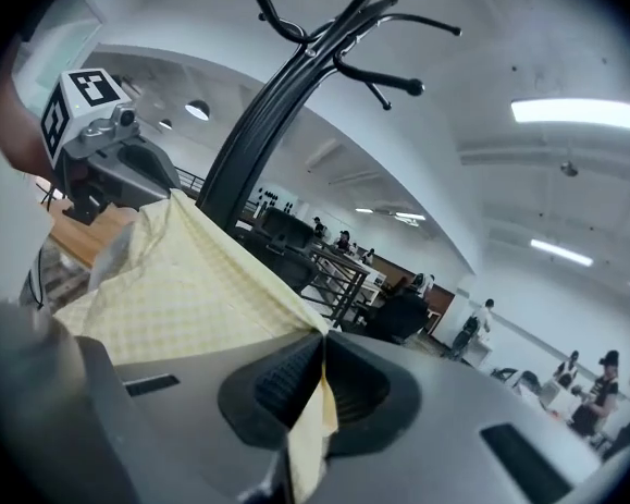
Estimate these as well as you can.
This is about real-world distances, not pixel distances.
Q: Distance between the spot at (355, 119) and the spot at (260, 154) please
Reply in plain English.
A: approx 1.82 m
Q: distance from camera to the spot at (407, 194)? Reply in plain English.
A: 1.90 m from the camera.
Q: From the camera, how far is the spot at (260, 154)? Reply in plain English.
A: 0.16 m or so.
